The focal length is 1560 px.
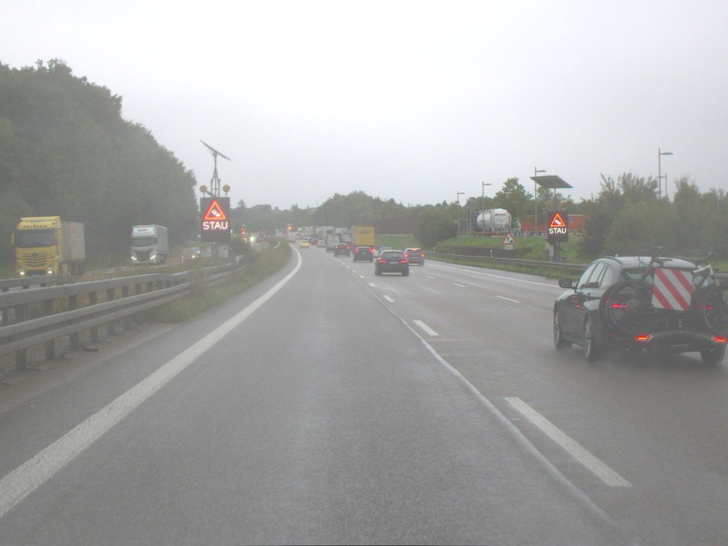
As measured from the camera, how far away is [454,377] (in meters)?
18.9

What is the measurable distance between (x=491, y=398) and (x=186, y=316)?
1676 centimetres

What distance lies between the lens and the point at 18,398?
16.1 m

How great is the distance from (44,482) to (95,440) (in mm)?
2154

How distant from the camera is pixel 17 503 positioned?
369 inches

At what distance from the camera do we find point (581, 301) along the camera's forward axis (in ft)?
61.9

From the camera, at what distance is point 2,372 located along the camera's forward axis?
56.3 feet

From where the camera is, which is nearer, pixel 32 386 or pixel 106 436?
pixel 106 436

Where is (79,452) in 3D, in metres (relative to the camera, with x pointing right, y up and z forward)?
(-2.13, -1.34, 11.70)

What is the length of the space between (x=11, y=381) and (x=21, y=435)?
5.43 meters

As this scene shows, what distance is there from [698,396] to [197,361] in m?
7.31

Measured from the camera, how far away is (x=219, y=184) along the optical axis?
72.1m

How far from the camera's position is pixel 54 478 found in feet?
34.1

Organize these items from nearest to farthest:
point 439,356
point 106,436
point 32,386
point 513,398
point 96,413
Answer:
1. point 106,436
2. point 96,413
3. point 513,398
4. point 32,386
5. point 439,356

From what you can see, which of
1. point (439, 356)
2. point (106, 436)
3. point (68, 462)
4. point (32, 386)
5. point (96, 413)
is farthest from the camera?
point (439, 356)

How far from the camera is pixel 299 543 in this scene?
817 centimetres

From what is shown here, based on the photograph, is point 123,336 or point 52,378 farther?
point 123,336

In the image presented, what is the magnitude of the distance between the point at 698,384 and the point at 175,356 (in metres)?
8.35

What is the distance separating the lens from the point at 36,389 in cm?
1703

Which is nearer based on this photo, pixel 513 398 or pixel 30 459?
pixel 30 459

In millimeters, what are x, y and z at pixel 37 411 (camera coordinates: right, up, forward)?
(-3149, -1328, 15012)

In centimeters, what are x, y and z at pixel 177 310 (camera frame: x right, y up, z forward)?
(-388, -79, 3245)

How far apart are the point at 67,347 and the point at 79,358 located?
1.96 ft
